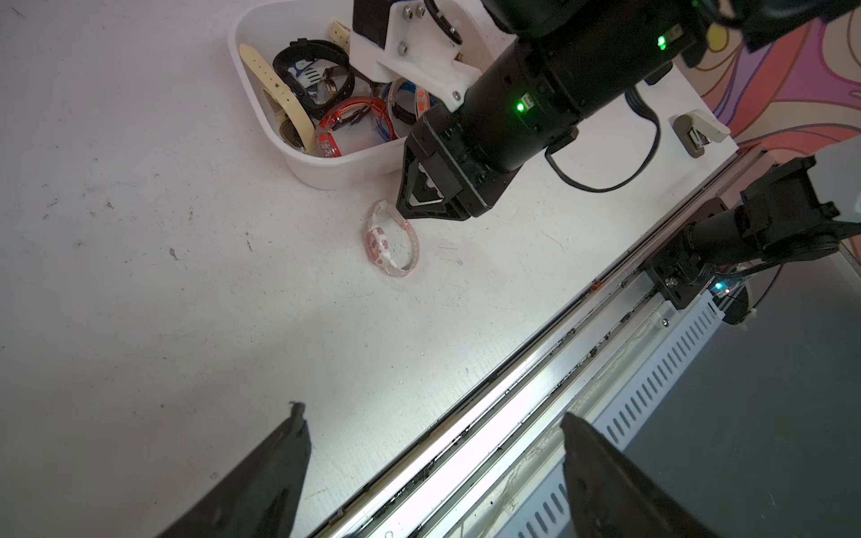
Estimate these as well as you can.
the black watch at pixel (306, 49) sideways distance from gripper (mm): 122 left
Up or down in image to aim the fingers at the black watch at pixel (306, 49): up
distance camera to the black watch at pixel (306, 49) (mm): 295
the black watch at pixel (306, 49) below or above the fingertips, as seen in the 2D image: above
